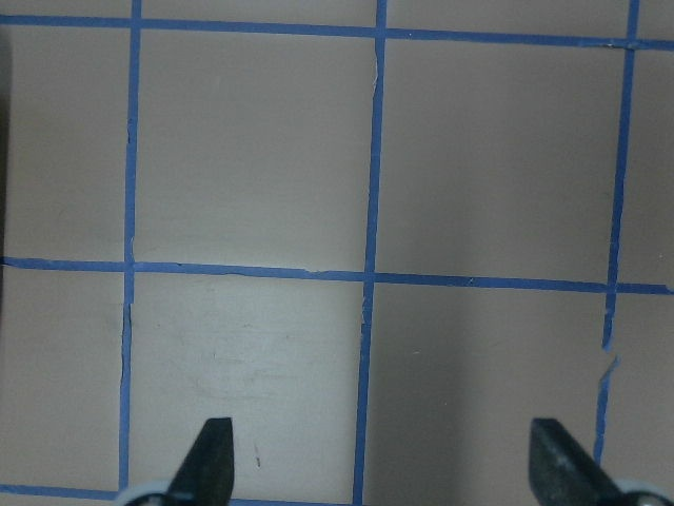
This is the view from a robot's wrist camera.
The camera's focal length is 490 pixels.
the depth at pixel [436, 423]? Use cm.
approximately 49.3 centimeters
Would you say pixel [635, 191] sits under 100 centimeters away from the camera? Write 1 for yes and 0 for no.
1
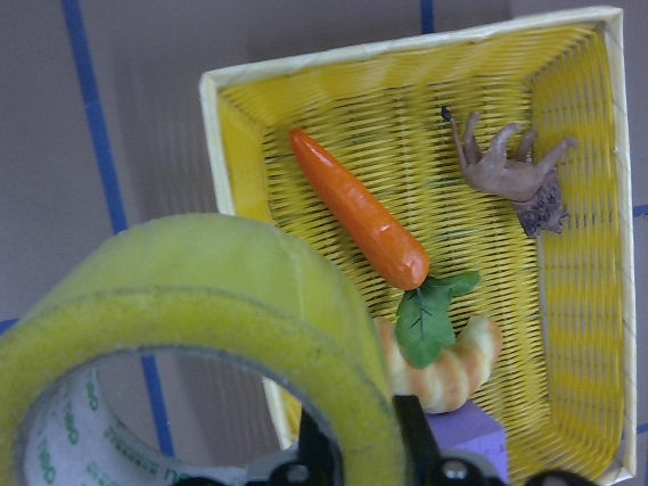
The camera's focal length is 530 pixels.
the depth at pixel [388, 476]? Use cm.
approximately 13.2 centimeters
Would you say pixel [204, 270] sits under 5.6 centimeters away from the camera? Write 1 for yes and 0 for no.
0
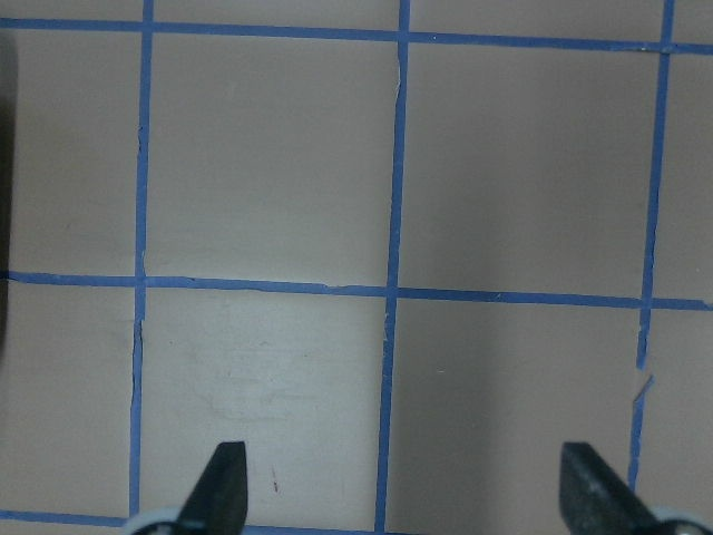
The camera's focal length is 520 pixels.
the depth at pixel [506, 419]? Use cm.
approximately 49.5 centimeters
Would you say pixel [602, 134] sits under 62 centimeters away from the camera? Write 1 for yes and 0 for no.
1
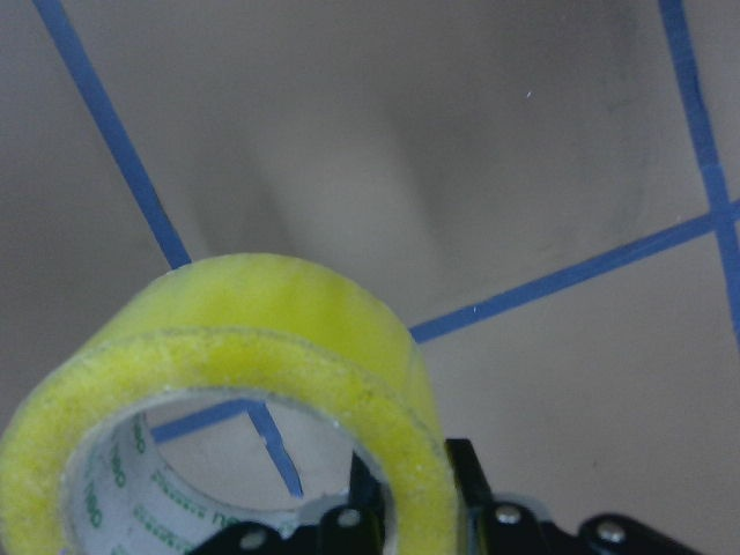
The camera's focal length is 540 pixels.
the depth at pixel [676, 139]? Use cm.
approximately 24.3 centimeters
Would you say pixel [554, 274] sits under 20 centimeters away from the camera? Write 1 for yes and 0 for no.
0
